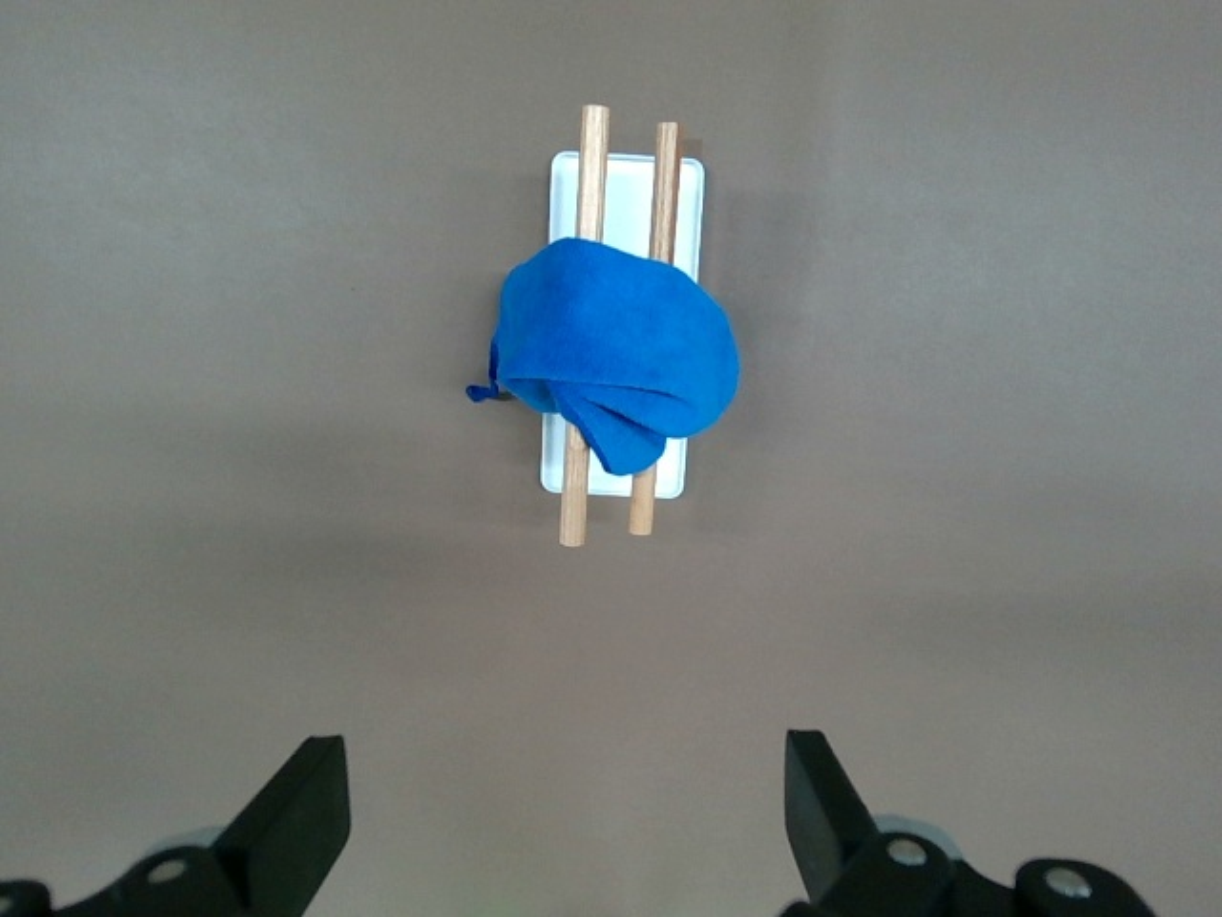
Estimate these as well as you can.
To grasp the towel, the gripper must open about 4.0 inches.
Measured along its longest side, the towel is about 6.0 inches.
